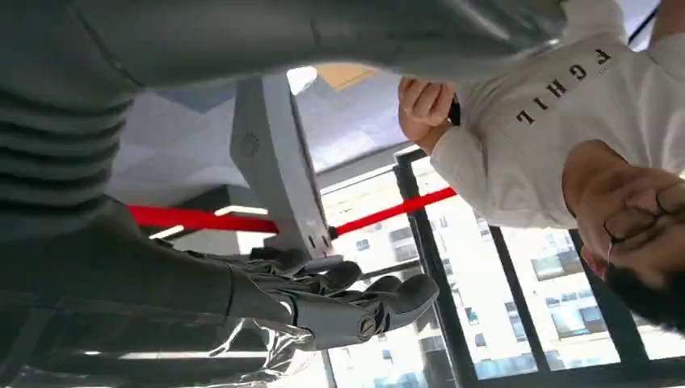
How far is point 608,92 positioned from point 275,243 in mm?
968

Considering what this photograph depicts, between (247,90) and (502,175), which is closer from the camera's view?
(502,175)

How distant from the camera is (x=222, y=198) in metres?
3.177

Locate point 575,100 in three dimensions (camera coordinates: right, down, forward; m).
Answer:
(0.426, -0.176, 0.634)

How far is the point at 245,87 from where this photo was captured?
1.319m

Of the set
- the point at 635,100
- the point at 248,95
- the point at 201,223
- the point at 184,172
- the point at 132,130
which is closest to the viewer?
the point at 635,100

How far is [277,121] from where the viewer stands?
51.66 inches

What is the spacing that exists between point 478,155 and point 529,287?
2.576m

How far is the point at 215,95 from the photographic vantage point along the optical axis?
1853mm

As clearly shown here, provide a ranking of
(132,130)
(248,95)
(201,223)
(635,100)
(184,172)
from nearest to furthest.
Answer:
(635,100) → (201,223) → (248,95) → (132,130) → (184,172)

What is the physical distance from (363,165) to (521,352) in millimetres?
2064

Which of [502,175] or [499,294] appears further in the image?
[499,294]

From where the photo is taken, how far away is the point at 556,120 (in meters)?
0.644

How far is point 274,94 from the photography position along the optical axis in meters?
1.358

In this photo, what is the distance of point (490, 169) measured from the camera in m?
0.699

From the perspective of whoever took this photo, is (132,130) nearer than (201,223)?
No

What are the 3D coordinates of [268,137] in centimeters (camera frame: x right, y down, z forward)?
(-26.3, -20.8, 123.3)

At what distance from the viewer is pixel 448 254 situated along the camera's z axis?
10.354 ft

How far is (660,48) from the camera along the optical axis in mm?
593

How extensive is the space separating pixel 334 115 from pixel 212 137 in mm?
812

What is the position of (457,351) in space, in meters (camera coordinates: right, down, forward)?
(0.984, 1.329, 2.988)

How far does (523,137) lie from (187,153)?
7.489 feet

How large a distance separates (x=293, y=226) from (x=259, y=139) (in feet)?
1.121
